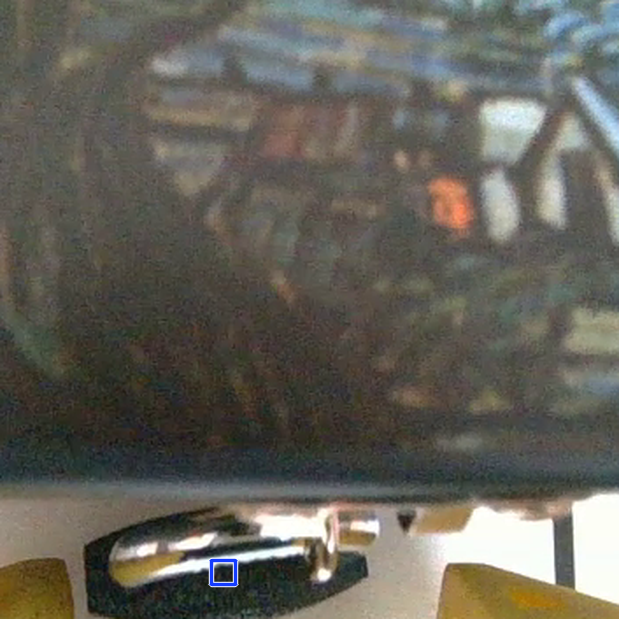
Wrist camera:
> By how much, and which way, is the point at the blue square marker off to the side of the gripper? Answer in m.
0.004 to the left
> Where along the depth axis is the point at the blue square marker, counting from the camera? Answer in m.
0.094
